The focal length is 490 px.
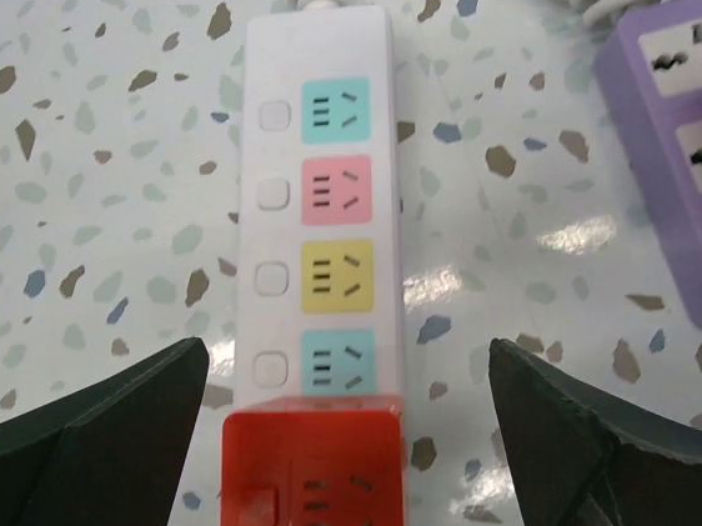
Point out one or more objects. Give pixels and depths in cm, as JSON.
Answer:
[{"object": "white power strip", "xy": [321, 153], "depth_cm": 23.9}, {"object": "purple power strip", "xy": [683, 153], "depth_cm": 21.5}, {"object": "red cube", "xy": [312, 484], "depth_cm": 15.5}]

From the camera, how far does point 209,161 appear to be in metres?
0.28

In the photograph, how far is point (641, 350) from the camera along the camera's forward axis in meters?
0.23

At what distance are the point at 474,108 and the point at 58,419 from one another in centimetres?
24.3

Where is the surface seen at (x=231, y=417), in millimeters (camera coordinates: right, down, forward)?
(-40, 52, 163)

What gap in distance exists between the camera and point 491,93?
0.27 metres

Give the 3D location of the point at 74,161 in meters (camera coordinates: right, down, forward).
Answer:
(-0.163, -0.060, 0.293)

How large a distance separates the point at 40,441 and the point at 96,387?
0.03 m

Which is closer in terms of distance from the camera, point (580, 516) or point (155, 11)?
point (580, 516)

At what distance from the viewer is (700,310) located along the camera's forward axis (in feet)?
0.72

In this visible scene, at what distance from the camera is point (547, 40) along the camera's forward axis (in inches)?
10.58

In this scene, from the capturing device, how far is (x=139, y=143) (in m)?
0.29

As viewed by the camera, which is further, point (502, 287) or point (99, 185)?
point (99, 185)

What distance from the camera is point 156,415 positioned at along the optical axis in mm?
116

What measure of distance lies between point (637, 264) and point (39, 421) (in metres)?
0.25

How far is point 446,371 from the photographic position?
0.786 ft

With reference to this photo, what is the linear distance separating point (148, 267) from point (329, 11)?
0.554 ft

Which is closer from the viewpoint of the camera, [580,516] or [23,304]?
[580,516]
